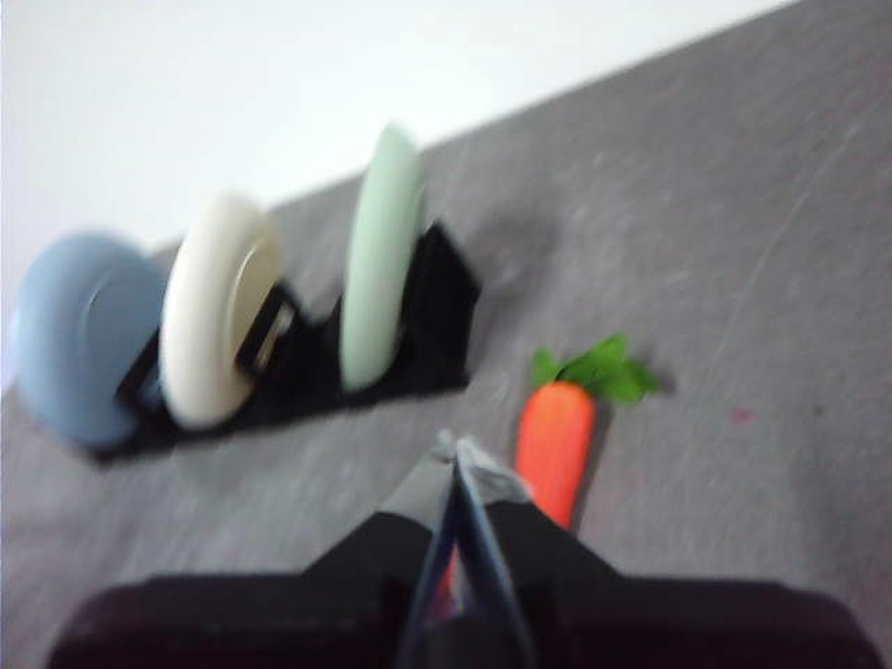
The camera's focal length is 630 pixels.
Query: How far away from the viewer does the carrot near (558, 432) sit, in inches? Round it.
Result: Approx. 14 in.
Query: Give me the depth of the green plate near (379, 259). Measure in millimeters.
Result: Approx. 374 mm.
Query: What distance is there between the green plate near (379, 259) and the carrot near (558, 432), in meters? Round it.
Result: Approx. 0.14 m.
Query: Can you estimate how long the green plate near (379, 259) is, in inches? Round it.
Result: Approx. 7 in.
